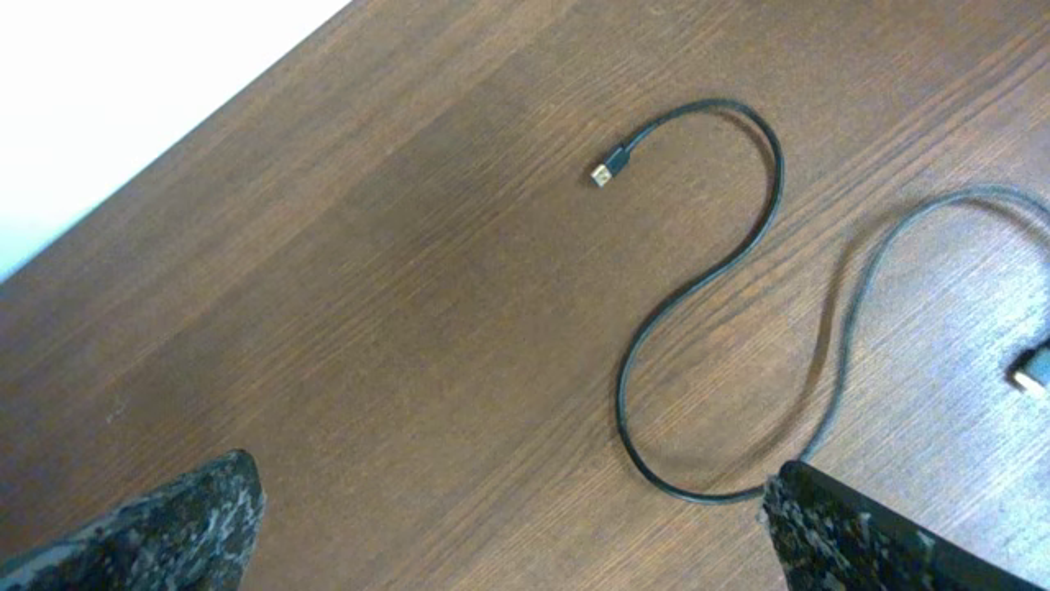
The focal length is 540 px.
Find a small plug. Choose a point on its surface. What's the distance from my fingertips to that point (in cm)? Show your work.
Where the fingertips would meet: pixel (521, 486), depth: about 9.5 cm
Small plug: pixel (611, 166), depth: about 39.9 cm
Ahead = object depth - fingertip depth = 39.9 - 9.5 = 30.4 cm
Right of the fingertips: about 6.4 cm
Down from the fingertips: about -13.1 cm
Total distance = sqrt(ahead^2 + right^2 + down^2) = sqrt(30.4^2 + 6.4^2 + (-13.1)^2) = 33.7 cm
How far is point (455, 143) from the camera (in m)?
0.425
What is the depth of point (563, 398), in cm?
37.0
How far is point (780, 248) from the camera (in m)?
0.369
